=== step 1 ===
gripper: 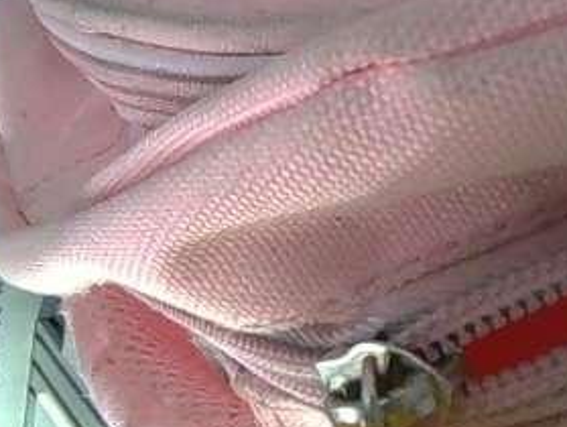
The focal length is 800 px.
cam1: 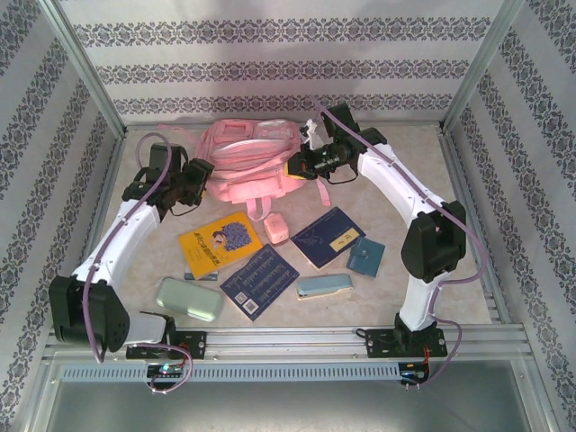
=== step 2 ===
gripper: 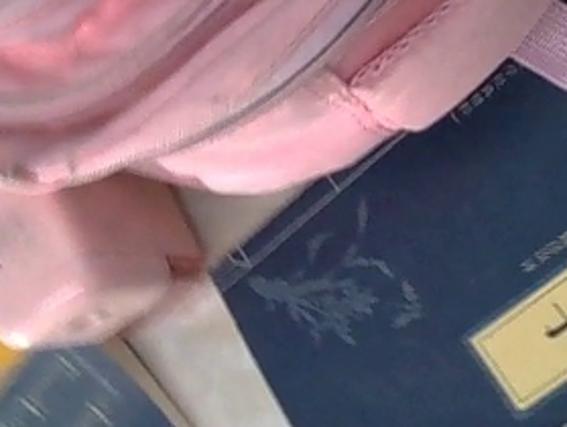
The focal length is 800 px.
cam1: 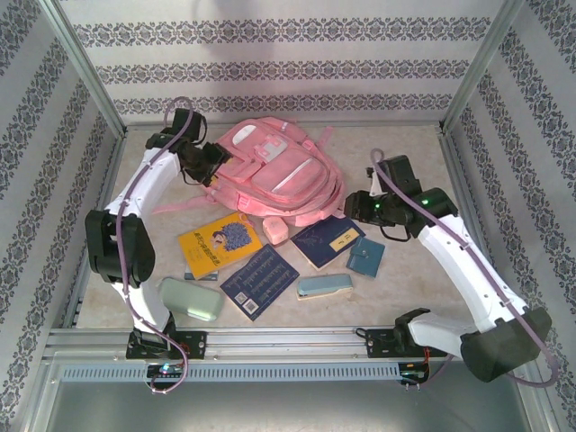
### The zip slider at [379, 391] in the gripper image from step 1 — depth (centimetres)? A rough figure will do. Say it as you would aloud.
Eight centimetres.

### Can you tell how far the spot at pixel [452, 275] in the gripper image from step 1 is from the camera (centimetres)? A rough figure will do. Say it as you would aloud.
Nine centimetres.

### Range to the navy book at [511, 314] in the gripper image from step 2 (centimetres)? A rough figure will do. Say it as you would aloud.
Twenty-seven centimetres.

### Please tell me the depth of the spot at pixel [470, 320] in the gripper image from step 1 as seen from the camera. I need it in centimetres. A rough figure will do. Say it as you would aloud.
Nine centimetres.

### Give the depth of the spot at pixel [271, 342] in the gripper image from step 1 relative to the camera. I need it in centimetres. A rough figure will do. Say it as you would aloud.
Ten centimetres.

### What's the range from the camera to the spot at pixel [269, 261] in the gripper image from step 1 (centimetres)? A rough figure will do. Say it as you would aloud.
Nine centimetres.

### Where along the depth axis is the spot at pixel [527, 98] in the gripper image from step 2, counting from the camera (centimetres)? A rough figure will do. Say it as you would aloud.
Twenty-eight centimetres.

